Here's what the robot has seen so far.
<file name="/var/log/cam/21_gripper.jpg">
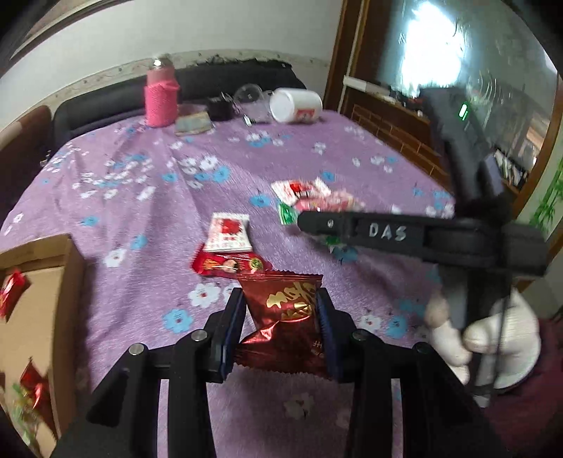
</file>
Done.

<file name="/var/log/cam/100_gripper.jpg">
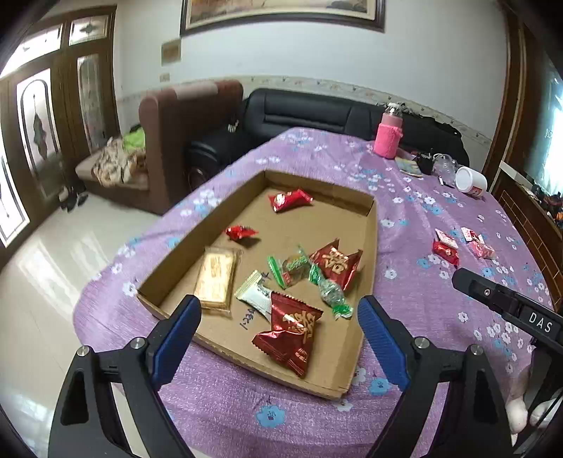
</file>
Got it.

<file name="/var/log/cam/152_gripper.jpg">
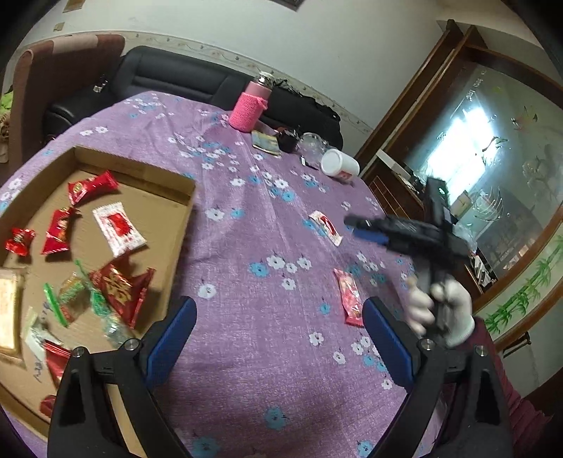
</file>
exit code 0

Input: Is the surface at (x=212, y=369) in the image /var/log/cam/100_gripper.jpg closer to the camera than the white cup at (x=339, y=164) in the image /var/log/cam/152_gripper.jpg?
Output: yes
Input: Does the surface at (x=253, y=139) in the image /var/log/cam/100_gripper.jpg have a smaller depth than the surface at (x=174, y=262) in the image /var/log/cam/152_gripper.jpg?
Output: no
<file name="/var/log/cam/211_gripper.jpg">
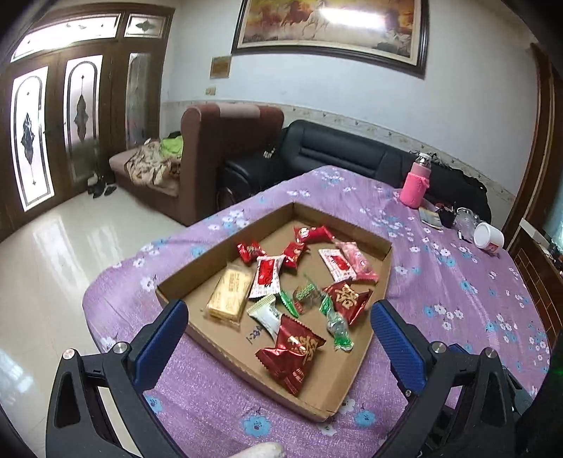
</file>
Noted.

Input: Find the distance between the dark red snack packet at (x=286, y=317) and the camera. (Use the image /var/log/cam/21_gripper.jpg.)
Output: around 10.2 cm
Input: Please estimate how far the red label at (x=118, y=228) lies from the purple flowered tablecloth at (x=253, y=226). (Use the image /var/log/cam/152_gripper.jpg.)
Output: around 18.7 cm
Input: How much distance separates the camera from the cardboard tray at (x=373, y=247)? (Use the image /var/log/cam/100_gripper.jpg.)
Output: around 25.2 cm
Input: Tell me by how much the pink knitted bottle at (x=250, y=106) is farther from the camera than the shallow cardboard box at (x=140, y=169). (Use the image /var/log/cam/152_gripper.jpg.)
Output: around 28.9 cm
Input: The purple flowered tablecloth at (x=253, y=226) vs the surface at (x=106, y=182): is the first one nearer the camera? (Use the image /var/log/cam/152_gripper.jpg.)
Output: no
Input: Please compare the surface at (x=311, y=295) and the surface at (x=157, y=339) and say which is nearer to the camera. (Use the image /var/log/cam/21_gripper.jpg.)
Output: the surface at (x=311, y=295)
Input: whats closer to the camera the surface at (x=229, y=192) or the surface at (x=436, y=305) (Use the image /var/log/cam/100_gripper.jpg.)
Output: the surface at (x=436, y=305)
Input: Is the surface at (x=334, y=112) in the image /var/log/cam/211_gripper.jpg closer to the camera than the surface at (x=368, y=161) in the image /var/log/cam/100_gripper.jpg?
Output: no
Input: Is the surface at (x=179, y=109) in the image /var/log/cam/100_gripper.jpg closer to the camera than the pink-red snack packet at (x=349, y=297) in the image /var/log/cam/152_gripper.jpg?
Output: no
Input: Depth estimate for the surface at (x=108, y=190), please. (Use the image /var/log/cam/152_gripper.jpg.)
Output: around 20.5 cm
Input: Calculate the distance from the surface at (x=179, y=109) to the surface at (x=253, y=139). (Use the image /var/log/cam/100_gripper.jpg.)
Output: around 64.0 cm
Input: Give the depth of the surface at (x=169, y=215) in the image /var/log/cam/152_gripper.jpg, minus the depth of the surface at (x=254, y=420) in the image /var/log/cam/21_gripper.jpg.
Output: 14.0 cm
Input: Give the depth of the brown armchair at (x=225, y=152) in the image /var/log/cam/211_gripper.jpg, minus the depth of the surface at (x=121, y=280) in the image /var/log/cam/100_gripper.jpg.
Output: 119.9 cm
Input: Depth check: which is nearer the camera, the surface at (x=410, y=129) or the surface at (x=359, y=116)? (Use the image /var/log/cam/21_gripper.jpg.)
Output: the surface at (x=410, y=129)
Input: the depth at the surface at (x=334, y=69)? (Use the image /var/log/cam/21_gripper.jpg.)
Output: around 121.7 cm
